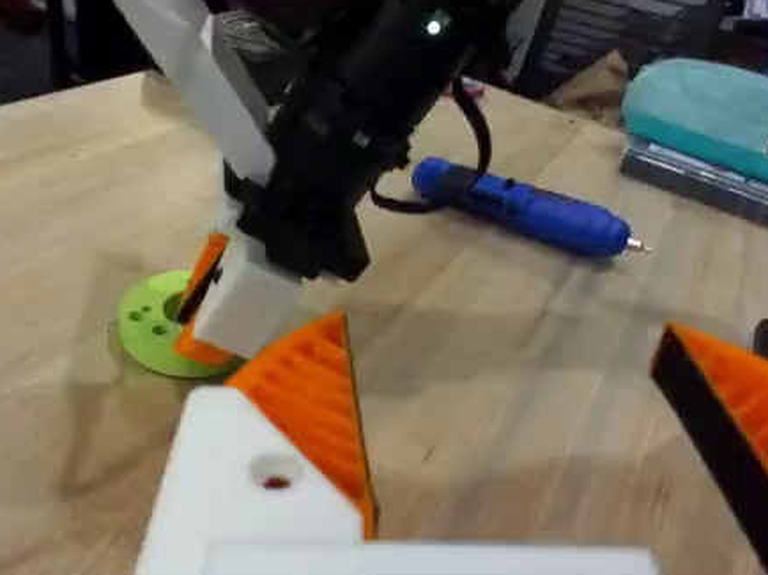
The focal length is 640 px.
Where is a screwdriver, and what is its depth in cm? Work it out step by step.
Pixel: (524, 204)
Edges: (413, 172), (631, 245)
Size in pixels = sqrt((631 - 413)^2 + (245 - 172)^2) = 230 px
Physical size: about 20.9 cm
Depth = focal length * physical size / size in pixels = 640 * 20.9 / 230 = 58.2 cm
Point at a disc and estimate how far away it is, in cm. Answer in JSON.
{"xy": [158, 324], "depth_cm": 38.6}
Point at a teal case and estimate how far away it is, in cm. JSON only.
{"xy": [735, 108], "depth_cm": 74.0}
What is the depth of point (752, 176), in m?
0.745
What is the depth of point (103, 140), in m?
0.603
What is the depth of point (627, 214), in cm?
69.0
